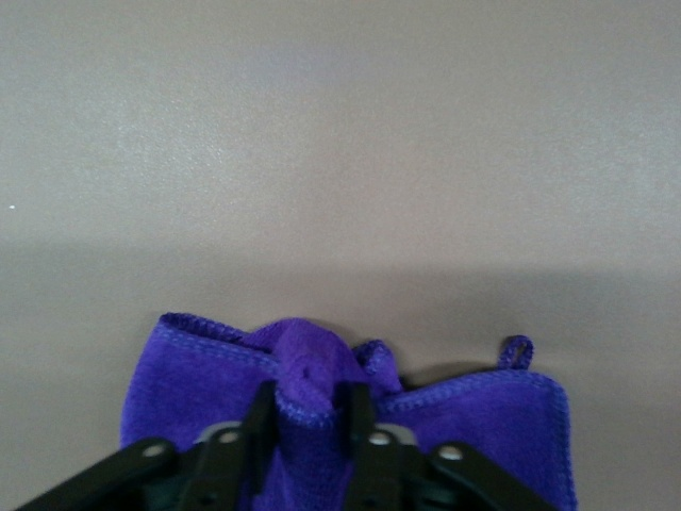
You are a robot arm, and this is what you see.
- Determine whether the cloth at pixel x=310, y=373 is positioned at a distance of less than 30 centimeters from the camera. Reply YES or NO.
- YES
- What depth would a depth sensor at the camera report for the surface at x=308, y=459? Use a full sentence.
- By my estimate, the surface at x=308, y=459 is 12.8 centimeters from the camera.
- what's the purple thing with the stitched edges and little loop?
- a cloth or small towel
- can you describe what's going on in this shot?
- a black gripper has its two fingers around a bunched-up purple cloth at the bottom of the view. the rest is a plain greyish-beige surface with a soft shadow across it.
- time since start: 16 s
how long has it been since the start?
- it's been 16 seconds since the start.
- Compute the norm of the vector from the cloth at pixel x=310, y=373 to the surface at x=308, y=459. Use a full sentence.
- A straight line from the cloth at pixel x=310, y=373 to the surface at x=308, y=459 would be 2.6 centimeters long.
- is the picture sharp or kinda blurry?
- it's a bit soft and blurry overall.
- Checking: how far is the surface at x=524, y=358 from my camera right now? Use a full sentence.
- The surface at x=524, y=358 appears at a camera distance of 16.4 centimeters.
